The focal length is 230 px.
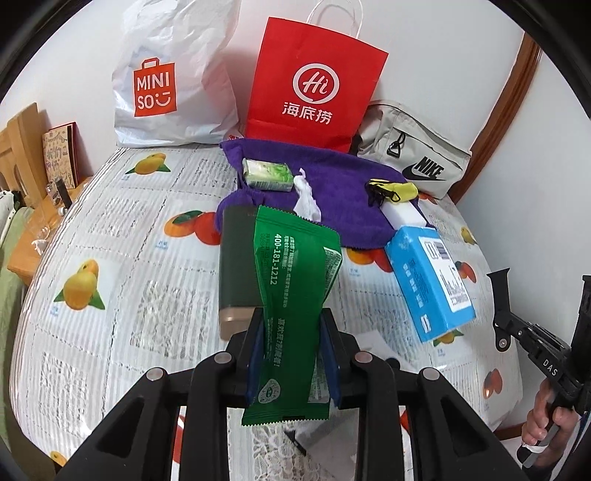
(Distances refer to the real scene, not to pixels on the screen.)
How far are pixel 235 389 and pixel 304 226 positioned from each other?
8.8 cm

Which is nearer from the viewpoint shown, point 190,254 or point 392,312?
point 190,254

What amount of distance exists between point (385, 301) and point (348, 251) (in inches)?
3.39

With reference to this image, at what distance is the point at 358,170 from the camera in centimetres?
44.1

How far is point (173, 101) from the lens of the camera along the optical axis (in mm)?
261

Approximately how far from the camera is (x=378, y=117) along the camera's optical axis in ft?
1.35

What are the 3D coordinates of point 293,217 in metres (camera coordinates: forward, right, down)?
(0.123, 0.001, -0.022)

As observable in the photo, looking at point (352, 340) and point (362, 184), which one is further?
point (362, 184)

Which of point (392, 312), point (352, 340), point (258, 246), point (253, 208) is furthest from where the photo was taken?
point (392, 312)

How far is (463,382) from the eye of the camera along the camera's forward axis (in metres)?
0.23

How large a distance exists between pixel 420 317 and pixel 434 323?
0.03 m

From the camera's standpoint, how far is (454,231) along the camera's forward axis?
0.46 m

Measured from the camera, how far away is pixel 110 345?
0.16m

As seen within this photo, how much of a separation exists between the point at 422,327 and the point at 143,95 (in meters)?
0.54

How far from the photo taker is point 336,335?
0.10 metres

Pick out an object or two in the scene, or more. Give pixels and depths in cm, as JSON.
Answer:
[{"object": "desk", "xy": [122, 259], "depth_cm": 21.2}, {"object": "purple towel", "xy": [332, 185], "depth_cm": 39.1}, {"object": "green foil packet", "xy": [295, 296], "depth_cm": 11.3}, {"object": "dark box", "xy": [236, 266], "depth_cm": 18.2}]

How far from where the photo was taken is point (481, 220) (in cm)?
56.6

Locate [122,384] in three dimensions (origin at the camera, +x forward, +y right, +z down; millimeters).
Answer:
(141, -157, 118)
